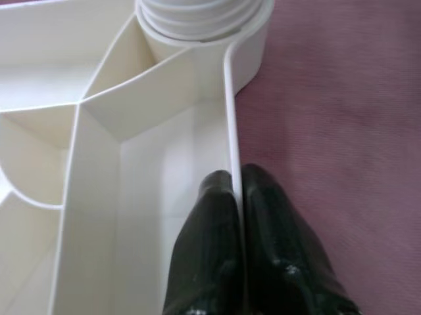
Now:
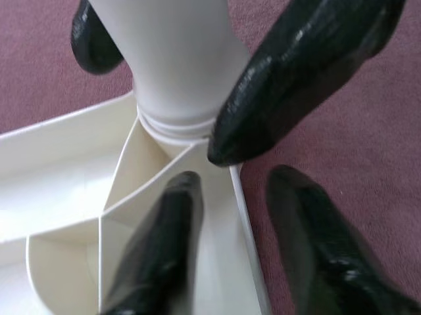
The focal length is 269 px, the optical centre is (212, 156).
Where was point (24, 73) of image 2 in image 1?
out of view
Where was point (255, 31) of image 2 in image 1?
out of view
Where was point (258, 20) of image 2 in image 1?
out of view
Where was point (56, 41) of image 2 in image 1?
out of view
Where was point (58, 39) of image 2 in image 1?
out of view
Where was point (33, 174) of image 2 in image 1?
out of view
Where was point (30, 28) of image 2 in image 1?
out of view
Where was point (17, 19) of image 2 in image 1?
out of view
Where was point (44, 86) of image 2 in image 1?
out of view
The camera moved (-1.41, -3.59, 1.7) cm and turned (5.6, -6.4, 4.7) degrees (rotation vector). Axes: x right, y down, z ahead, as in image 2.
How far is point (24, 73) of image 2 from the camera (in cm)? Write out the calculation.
Match in image 1: out of view, so can't triangulate
Depth by eye ≈ 24.2 cm
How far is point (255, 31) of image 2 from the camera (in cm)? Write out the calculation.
Match in image 1: out of view, so can't triangulate
Depth by eye ≈ 19.3 cm
